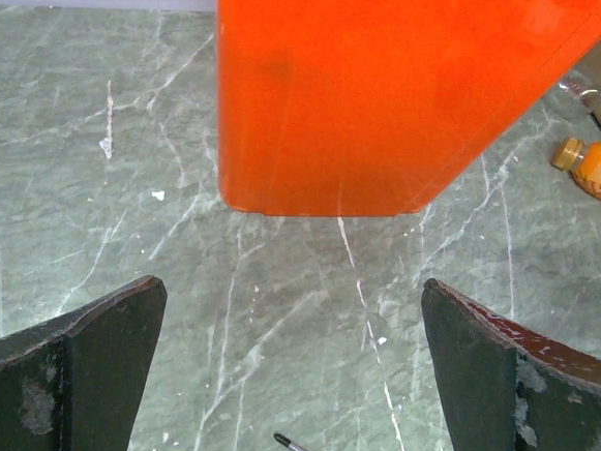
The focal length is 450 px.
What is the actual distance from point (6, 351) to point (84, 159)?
406mm

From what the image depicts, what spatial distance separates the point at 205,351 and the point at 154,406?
5.8 cm

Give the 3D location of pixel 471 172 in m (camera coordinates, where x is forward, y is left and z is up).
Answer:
(0.542, -0.209, 0.065)

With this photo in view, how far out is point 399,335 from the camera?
42.6 centimetres

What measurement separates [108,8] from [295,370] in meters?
0.481

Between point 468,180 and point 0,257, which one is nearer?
point 0,257

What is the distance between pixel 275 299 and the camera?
1.376 ft

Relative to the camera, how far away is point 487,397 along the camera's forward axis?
0.093 metres

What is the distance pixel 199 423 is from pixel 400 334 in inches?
7.84

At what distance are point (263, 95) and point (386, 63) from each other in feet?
0.287

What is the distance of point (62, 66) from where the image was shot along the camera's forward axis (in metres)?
0.496

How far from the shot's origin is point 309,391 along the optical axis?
38.6 centimetres

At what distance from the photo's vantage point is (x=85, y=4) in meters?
0.542

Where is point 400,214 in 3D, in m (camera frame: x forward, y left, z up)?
(0.491, -0.111, 0.012)

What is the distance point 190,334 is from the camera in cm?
39.0

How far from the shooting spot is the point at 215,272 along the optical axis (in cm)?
42.0

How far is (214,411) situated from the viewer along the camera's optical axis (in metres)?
0.365

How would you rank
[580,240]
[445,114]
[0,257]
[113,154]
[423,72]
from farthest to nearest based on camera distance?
[580,240], [113,154], [0,257], [445,114], [423,72]

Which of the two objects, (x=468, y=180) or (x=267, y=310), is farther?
(x=468, y=180)

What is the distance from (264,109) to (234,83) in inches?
1.22

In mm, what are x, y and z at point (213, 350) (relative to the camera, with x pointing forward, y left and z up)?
(387, 75, -108)

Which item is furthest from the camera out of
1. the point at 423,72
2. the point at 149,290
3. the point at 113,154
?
the point at 113,154

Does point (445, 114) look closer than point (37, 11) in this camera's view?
Yes
